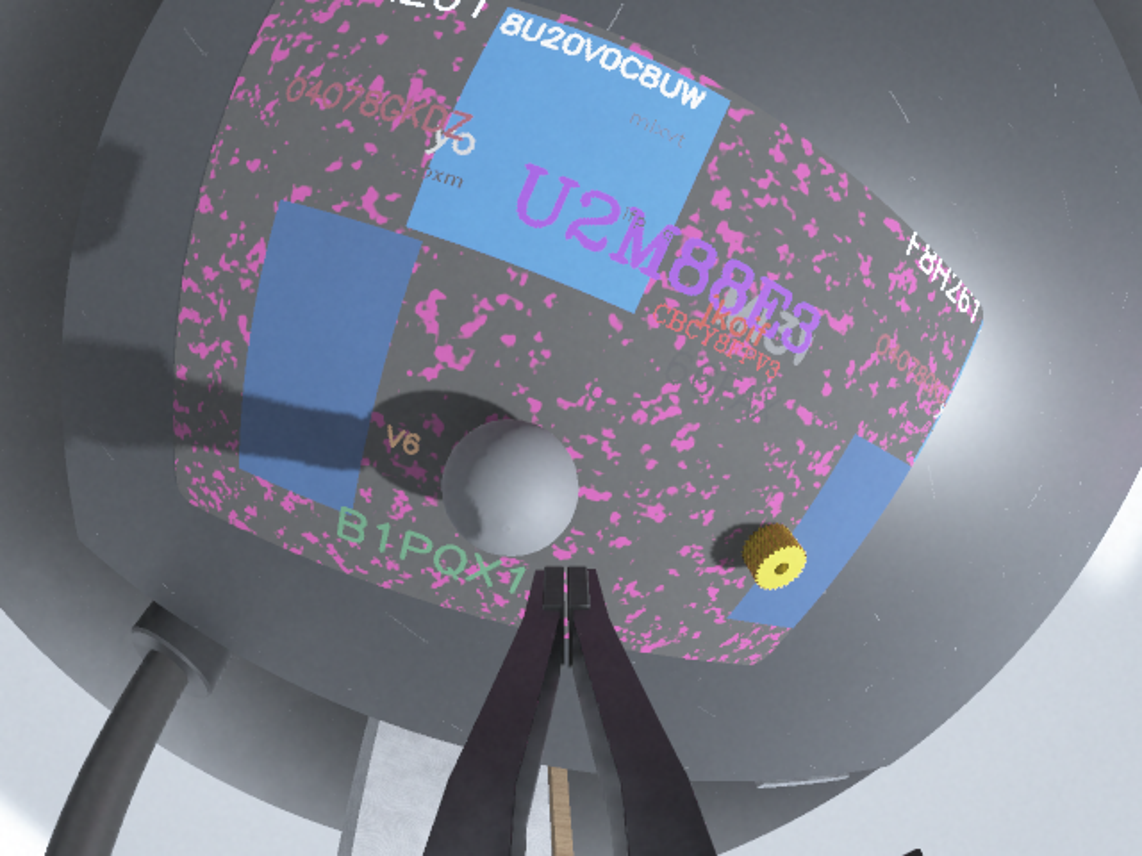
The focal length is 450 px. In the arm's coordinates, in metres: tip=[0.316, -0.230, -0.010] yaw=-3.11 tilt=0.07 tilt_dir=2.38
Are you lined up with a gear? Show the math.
Gear: pixel (773, 551)
Spot straight below the gripper: (560, 524)
Offset right in the picture ≈ 0.105 m
Offset up in the picture ≈ -0.043 m
Picture right, in the arm's axes = (cos(yaw), sin(yaw)) = (cos(-3.11), sin(-3.11)) = (-1.000, -0.032)
Picture up, in the arm's axes = (-sin(yaw), cos(yaw)) = (0.032, -1.000)
Move = offset right × picture right + offset up × picture up = 0.105 × (-1.000, -0.032) + (-0.043) × (0.032, -1.000) = (-0.106, 0.040) m
Target = tip + move = (0.316, -0.230) + (-0.106, 0.040) = (0.210, -0.190) m
Distance to move = √((-0.106)² + 0.040²) = 0.113 m
Lined up (within 0.02 m)? 0.113 ≥ 0.02, so no
